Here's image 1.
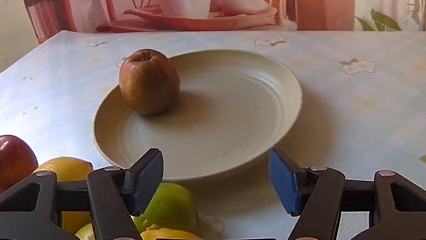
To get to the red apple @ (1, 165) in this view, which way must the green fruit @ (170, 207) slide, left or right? left
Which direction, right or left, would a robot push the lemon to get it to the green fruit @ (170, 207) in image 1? right
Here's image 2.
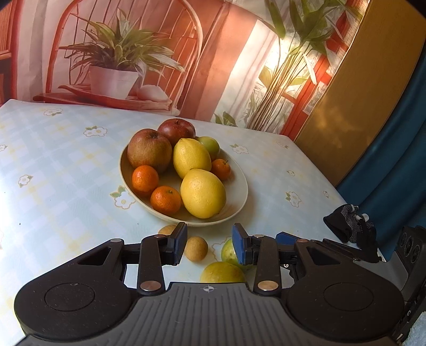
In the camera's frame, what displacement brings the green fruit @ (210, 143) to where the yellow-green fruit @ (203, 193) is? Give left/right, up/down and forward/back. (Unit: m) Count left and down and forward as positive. [0.009, 0.075, -0.097]
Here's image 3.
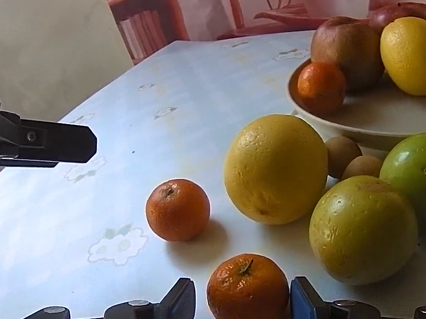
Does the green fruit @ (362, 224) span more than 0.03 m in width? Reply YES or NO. YES
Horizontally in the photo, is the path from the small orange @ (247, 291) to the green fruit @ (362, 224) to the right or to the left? right
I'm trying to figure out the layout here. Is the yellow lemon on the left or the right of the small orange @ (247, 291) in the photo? right
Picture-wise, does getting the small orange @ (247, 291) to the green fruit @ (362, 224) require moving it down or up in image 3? up
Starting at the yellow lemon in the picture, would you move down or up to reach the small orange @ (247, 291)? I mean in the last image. down
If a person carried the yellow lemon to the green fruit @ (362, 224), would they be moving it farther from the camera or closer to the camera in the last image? closer
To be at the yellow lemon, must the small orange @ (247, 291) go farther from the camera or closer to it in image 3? farther
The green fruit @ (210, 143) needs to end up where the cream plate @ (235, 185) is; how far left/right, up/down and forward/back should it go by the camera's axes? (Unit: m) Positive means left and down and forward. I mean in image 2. [-0.041, 0.068, -0.004]
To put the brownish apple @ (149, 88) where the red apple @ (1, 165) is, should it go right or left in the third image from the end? left
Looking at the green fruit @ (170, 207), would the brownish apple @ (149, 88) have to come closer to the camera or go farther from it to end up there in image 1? closer
